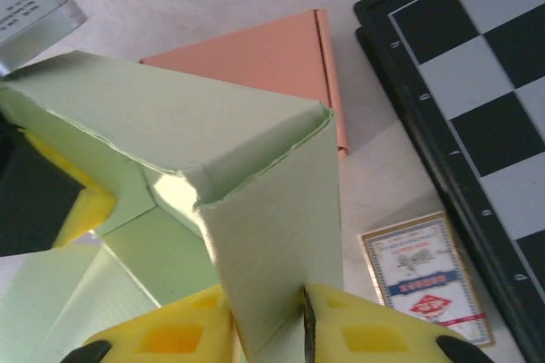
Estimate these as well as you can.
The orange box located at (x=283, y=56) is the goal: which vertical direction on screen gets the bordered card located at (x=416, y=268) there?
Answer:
up
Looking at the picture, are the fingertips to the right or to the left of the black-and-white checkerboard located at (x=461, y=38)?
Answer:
left
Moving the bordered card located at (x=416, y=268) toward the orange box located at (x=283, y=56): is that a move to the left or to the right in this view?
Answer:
left
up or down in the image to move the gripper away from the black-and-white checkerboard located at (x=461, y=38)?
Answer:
down
